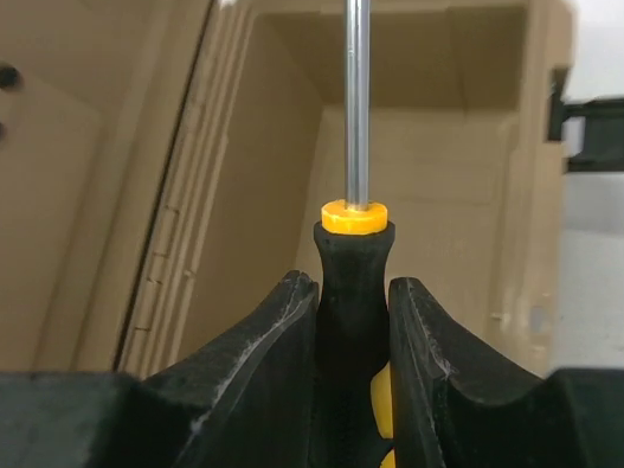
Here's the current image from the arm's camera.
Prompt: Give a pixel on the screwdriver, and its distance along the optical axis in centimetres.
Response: (351, 252), 12.9 centimeters

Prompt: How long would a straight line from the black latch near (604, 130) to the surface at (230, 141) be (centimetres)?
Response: 25.4

